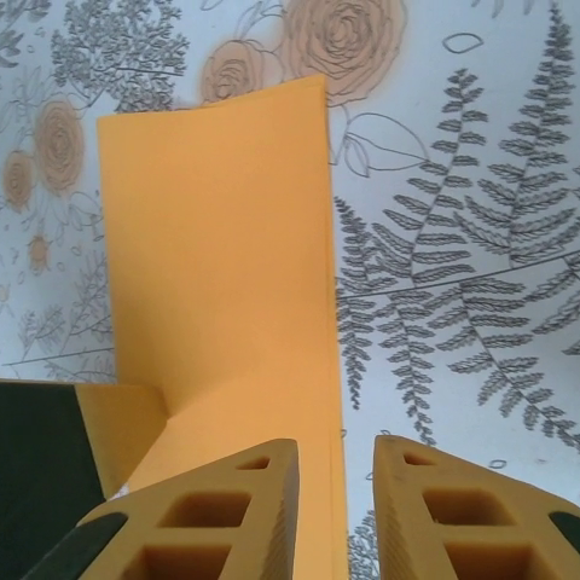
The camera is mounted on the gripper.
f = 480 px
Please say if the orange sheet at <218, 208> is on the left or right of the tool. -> Left.
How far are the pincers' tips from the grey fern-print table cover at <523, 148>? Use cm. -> 8.0cm.
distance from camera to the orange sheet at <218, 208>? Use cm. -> 16.1cm.
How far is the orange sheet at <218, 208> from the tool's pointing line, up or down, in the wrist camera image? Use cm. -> 2.5cm up.
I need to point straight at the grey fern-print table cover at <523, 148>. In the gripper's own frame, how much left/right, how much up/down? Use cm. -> 4.3cm right and 5.3cm up.
